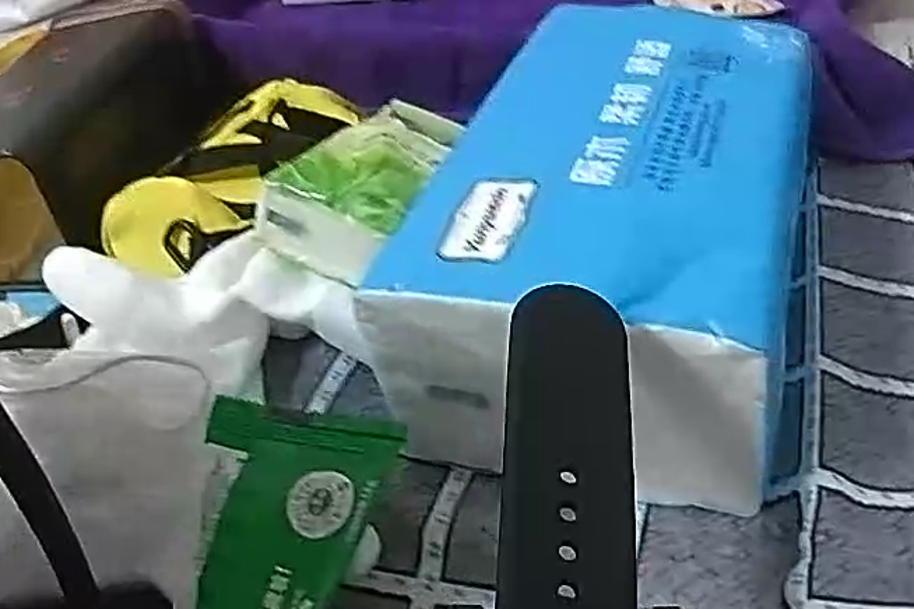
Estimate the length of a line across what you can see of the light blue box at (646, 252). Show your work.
Real size ≈ 8.5 cm
Edge pixels: (405, 219), (790, 273)
Size in pixels = √((790 - 405)² + (273 - 219)²) = 389 px
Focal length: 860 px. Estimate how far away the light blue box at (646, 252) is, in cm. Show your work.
Depth = focal length · real size / size in pixels = 860 · 8.5 / 389 = 18.8 cm
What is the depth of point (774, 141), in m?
0.199
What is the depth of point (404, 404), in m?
0.198
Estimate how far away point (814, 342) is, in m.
0.225
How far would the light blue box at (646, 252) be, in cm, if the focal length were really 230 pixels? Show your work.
Depth = focal length · real size / size in pixels = 230 · 8.5 / 389 = 5.0 cm
